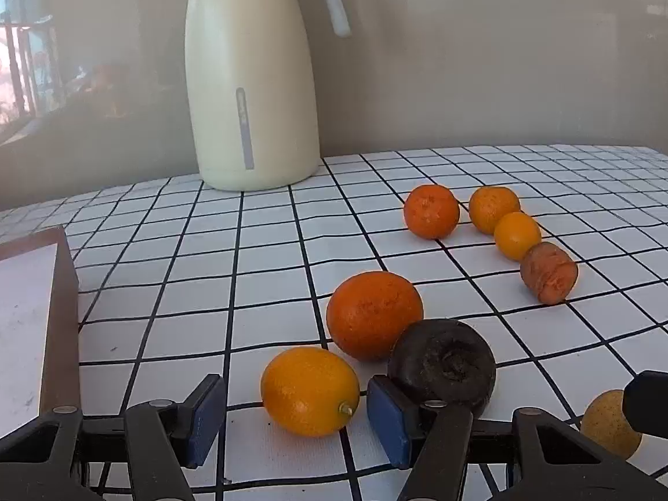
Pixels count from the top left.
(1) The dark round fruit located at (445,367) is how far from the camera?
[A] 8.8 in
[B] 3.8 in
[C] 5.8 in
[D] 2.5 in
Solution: [C] 5.8 in
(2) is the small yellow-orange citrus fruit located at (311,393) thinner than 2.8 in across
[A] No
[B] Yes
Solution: [B] Yes
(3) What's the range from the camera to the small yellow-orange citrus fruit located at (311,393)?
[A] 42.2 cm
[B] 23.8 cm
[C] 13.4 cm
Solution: [C] 13.4 cm
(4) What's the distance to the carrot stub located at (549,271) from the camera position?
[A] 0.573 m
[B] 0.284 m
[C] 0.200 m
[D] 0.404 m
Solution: [C] 0.200 m
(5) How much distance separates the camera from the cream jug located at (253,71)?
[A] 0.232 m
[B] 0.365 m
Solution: [B] 0.365 m
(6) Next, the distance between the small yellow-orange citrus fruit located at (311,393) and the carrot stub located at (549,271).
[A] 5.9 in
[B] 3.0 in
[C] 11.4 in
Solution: [A] 5.9 in
